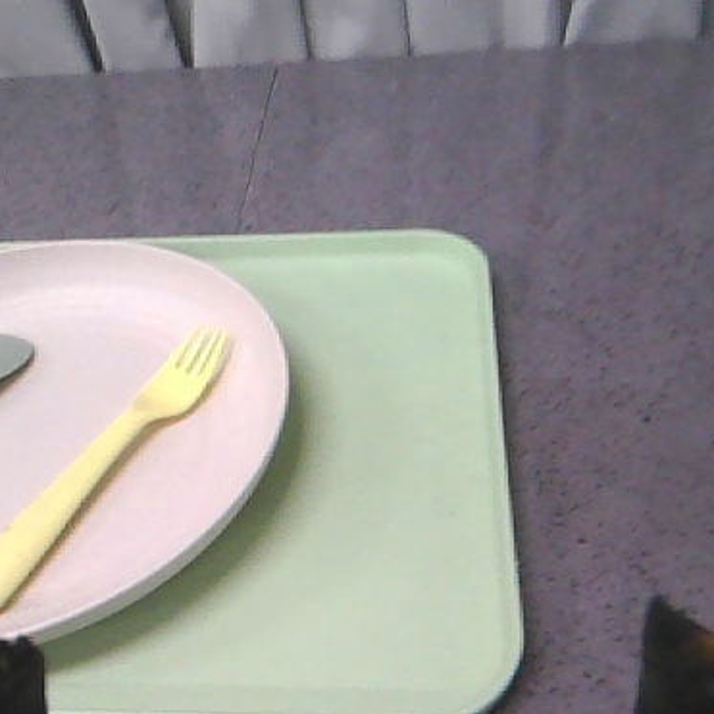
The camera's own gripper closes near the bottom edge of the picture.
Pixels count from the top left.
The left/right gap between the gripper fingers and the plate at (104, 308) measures 0.105 m left.
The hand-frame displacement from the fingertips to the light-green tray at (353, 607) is 0.009 m right, 0.097 m down and 0.187 m forward.
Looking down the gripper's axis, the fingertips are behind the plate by 0.344 m.
